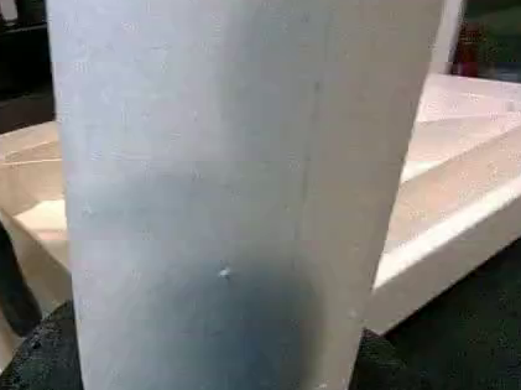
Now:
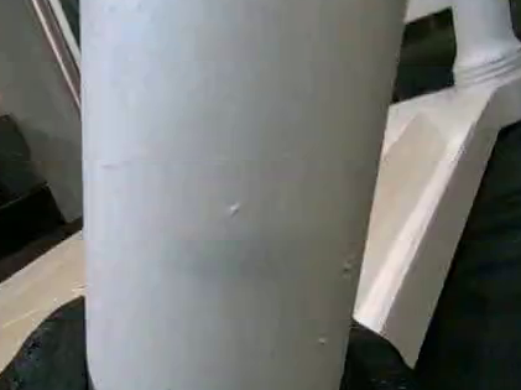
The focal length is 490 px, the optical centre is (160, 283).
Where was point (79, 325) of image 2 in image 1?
on the gripper
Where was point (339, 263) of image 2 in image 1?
on the gripper
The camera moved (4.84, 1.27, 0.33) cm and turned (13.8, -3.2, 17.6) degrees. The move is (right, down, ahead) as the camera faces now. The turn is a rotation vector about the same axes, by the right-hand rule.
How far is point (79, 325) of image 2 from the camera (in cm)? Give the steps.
Match in image 1: it moves with the camera, so can't triangulate
Depth ≈ 8.4 cm
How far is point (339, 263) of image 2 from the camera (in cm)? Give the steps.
Match in image 1: it moves with the camera, so can't triangulate
Depth ≈ 6.2 cm
